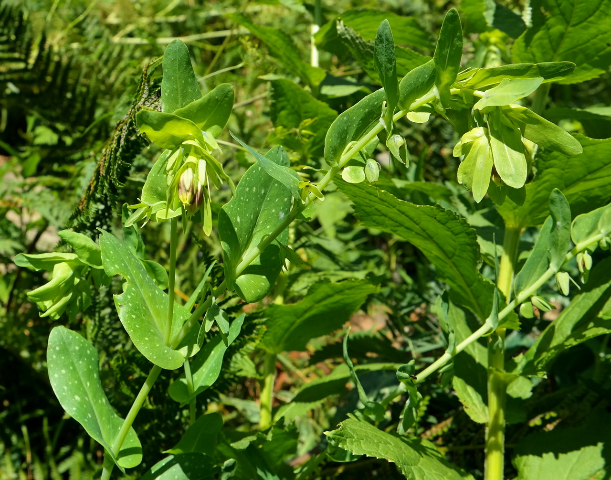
- farthest of the serrated leaf at 430,241 and the flower bud at 186,187: the serrated leaf
- sensor-to-surface at 553,256 distance: 38cm
- the surface at 184,347 depth (from camera): 36cm
- camera range to the surface at 199,380: 37cm
- distance camera to the surface at 64,389: 36cm
